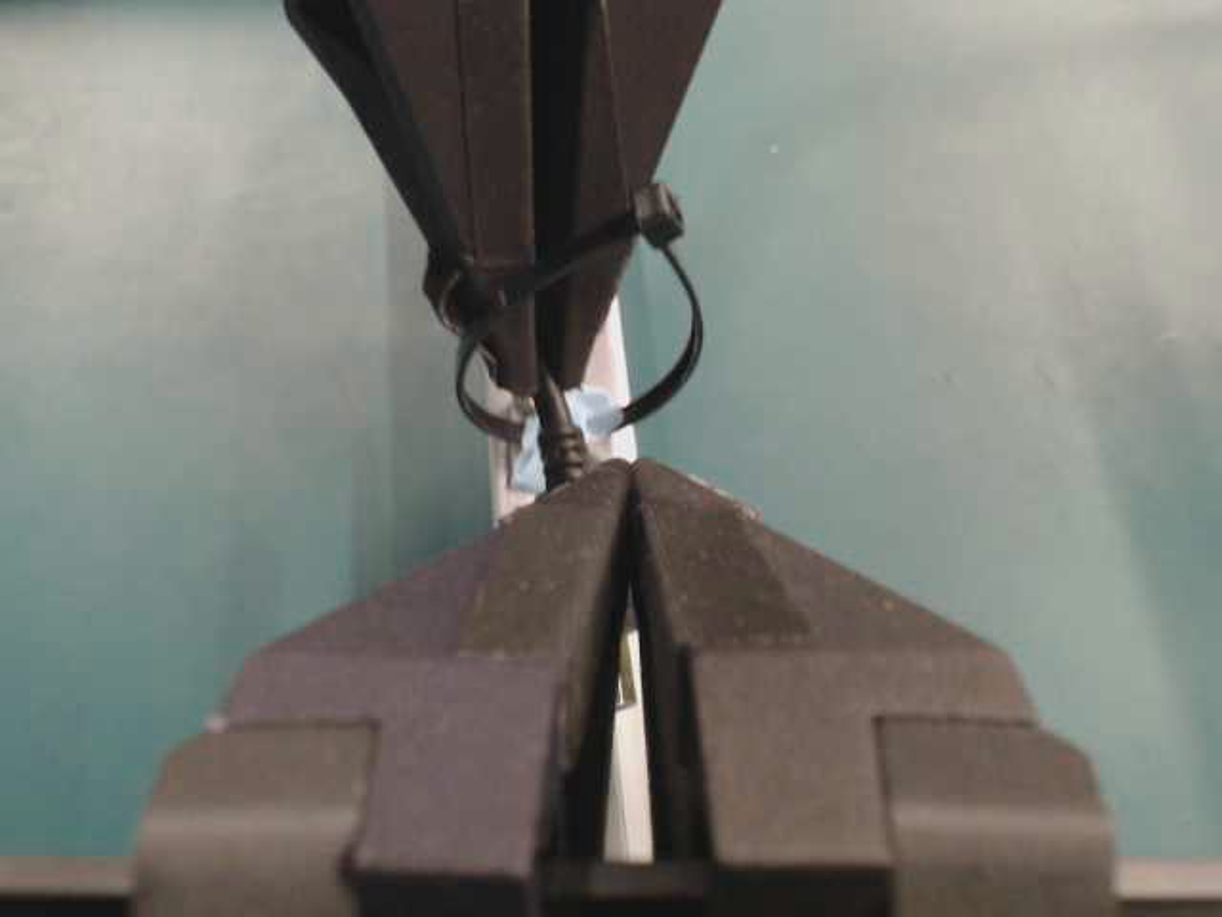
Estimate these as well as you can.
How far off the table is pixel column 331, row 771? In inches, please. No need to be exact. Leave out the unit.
7

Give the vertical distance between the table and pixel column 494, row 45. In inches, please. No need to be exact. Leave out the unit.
4

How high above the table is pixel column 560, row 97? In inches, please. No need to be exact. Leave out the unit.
4

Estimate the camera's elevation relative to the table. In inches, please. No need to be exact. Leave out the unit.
10

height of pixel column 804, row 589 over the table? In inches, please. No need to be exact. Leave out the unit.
7

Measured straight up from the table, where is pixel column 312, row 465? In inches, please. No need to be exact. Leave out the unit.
0

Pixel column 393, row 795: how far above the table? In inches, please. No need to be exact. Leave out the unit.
7

